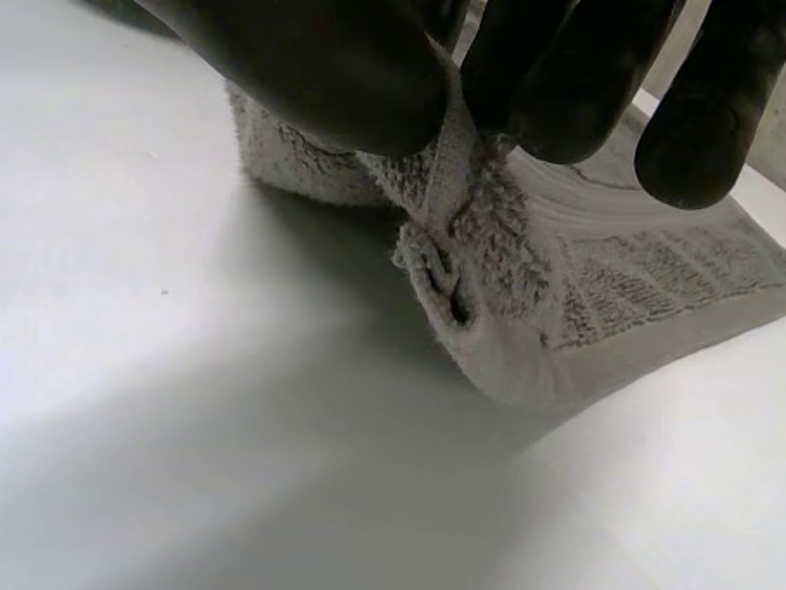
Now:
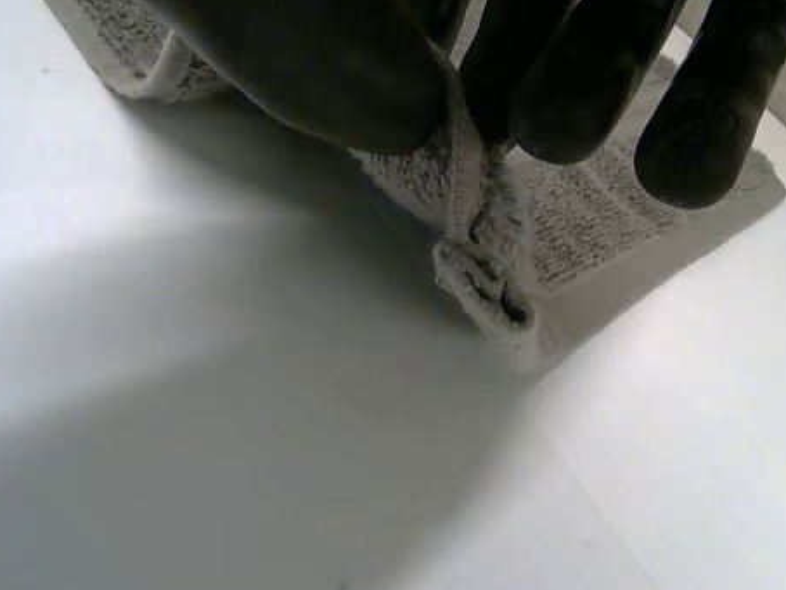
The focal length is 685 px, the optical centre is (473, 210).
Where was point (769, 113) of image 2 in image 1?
out of view
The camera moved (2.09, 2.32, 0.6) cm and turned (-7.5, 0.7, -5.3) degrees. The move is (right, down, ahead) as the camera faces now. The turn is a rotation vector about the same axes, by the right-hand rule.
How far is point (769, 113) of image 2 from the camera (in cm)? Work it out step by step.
Same point in image 1: out of view, so can't triangulate
Depth ≈ 63.6 cm
